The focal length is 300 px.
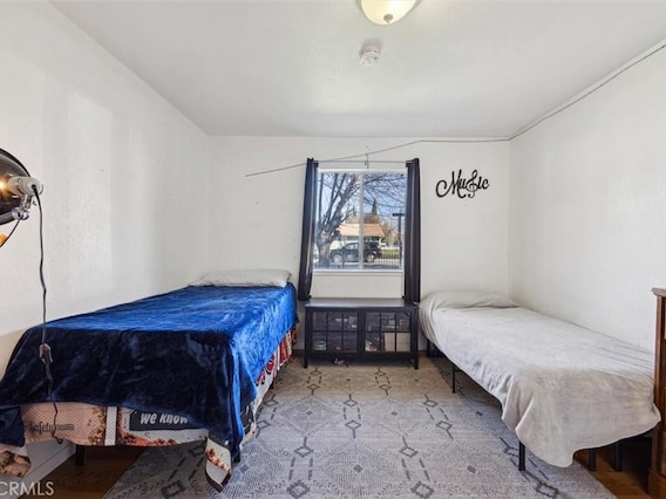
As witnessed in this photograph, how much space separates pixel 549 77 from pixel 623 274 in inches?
59.1

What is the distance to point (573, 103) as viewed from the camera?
2.45 m

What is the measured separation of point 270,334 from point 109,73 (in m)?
2.06

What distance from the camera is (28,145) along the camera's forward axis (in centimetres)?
148

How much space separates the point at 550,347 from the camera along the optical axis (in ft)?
6.00

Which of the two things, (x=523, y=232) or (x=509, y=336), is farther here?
(x=523, y=232)

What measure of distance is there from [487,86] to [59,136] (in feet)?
9.34

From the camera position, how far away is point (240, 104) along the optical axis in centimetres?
266

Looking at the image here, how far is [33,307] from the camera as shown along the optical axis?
4.90 ft

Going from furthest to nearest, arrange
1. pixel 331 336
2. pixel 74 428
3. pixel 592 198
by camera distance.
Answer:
1. pixel 331 336
2. pixel 592 198
3. pixel 74 428

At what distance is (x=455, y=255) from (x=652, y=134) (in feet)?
6.21

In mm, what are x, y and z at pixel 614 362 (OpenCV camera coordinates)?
(1562, 628, 1615)

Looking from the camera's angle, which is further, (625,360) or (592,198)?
(592,198)

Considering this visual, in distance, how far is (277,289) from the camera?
2929 mm

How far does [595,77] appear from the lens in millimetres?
2147

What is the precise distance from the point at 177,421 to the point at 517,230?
3508mm

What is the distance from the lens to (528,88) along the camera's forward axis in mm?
2310

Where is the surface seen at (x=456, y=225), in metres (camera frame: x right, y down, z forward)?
(1.45, -0.28, 3.45)

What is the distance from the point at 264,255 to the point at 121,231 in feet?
5.08

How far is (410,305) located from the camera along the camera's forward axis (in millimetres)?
3056

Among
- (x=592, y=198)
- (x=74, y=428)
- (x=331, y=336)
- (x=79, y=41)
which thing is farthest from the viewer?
(x=331, y=336)

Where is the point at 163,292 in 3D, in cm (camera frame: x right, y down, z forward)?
(-151, 38, 266)
